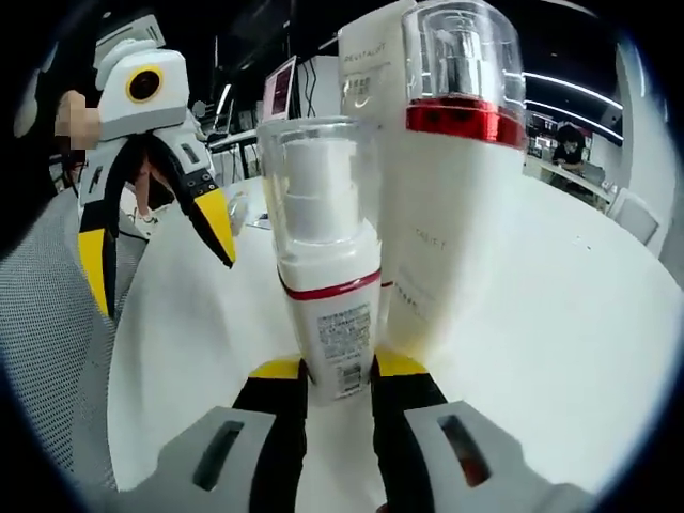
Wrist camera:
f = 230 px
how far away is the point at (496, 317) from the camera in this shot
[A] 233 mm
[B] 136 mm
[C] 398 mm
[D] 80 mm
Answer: [B]
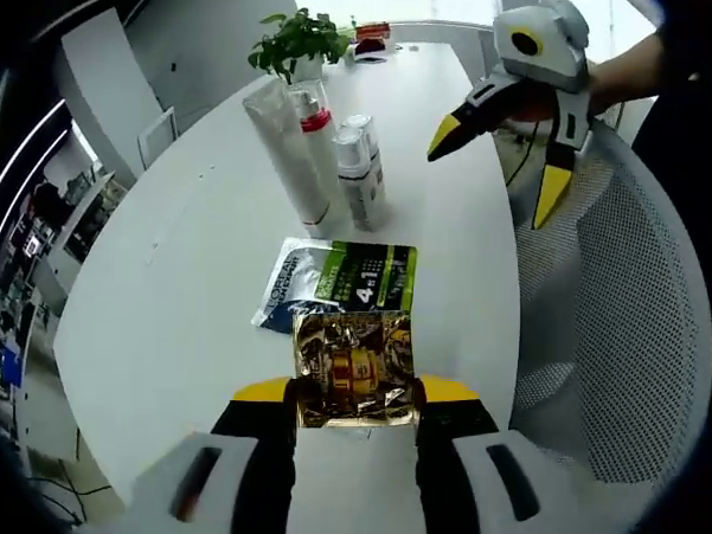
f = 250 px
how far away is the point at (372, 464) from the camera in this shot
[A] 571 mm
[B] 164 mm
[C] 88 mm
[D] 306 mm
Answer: [B]
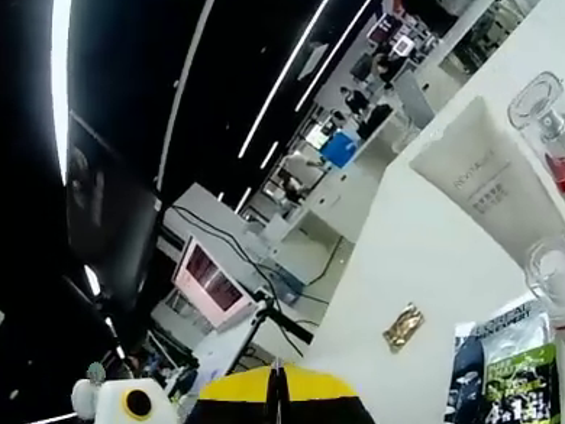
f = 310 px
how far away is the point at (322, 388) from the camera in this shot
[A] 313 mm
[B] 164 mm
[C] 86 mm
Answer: [C]
